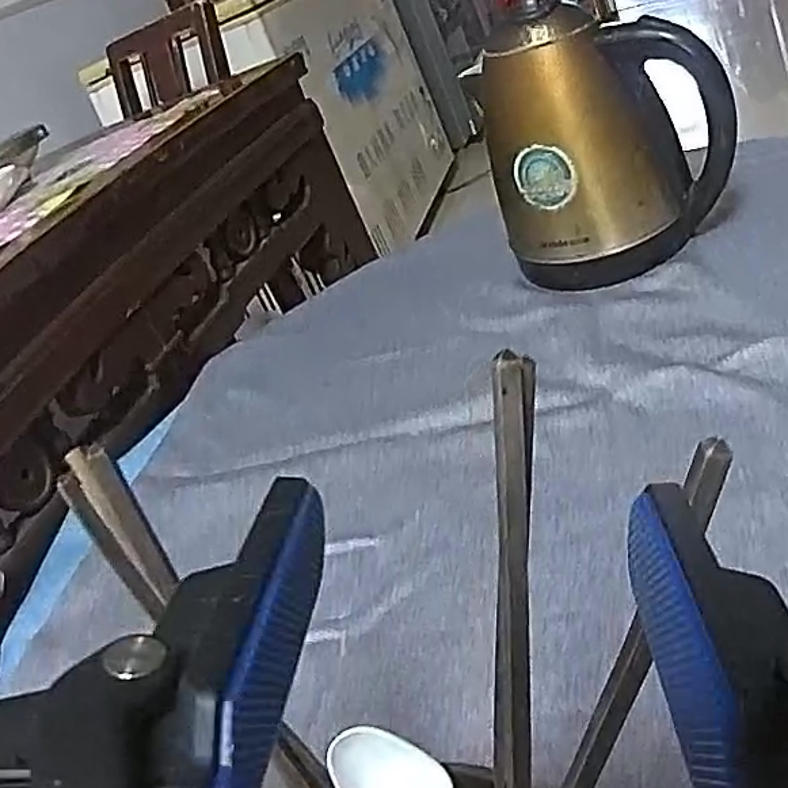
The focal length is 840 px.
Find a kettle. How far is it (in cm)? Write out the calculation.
Location: (600, 195)
Endpoints: (566, 289), (628, 20)
Apparent size = √((628 − 566)² + (289 − 20)²) = 276 px
Real size ≈ 21.7 cm
Distance = focal length × real size / apparent size = 840 × 21.7 / 276 = 66.0 cm
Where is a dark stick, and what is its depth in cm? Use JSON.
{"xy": [509, 373], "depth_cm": 20.0}
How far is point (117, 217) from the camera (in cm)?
73.1
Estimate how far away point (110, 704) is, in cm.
7.0
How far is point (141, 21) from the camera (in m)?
2.385
